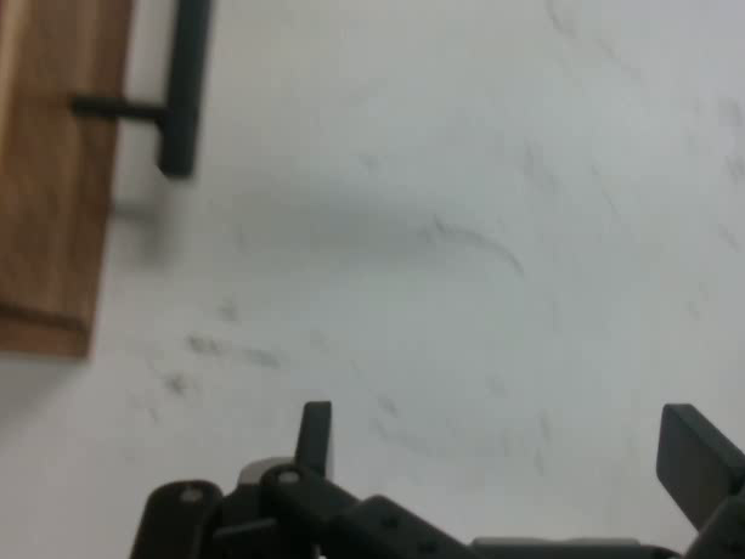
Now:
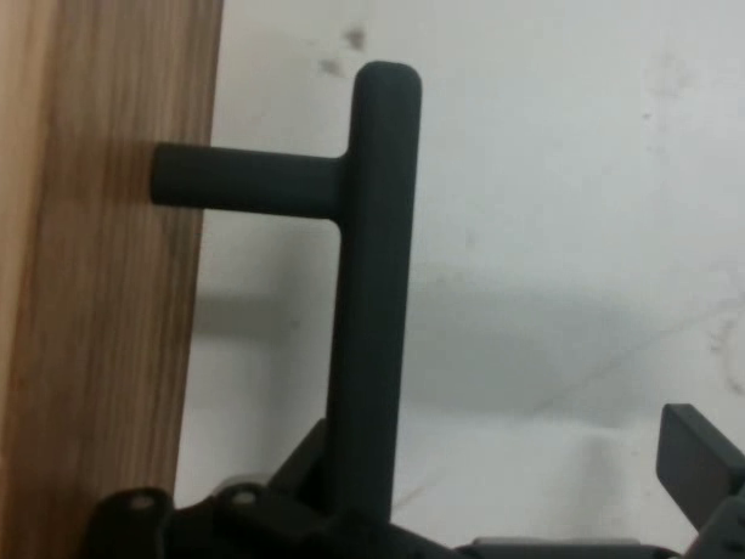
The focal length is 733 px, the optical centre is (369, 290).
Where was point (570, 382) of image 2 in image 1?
[471, 29]
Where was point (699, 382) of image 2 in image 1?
[542, 29]
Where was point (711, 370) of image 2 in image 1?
[549, 23]
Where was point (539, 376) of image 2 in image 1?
[454, 26]
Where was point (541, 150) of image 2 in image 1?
out of view
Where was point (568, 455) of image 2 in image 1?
[468, 67]
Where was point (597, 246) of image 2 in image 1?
out of view
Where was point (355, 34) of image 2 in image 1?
out of view
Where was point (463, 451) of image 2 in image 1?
[411, 64]
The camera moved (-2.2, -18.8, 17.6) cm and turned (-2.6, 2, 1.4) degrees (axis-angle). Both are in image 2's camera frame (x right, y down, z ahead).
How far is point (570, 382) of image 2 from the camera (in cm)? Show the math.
Same point in image 1: (471, 29)
Lens distortion: small
Corrected for the turn = (471, 29) rotated by (2.6, -2, -1.4) degrees = (440, -10)
Shift in y = -10 - 382 = -392 px
Pixels from centre = -10 - 290 = -300 px
Depth = (focal length * move down - pixels from centre * move ahead) / shift = (733 * (-18.8) - (-300) * 17.6) / (-392) = (-13780.4 - (-5280)) / (-392) = -8500.4 / (-392) = 21.7 cm
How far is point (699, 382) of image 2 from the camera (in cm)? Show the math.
Same point in image 1: (542, 29)
Lens distortion: small
Corrected for the turn = (542, 29) rotated by (2.6, -2, -1.4) degrees = (511, -11)
Shift in y = -11 - 382 = -393 px
Pixels from centre = -11 - 290 = -301 px
Depth = (focal length * move down - pixels from centre * move ahead) / shift = (733 * (-18.8) - (-301) * 17.6) / (-393) = (-13780.4 - (-5297.6)) / (-393) = -8482.8 / (-393) = 21.6 cm
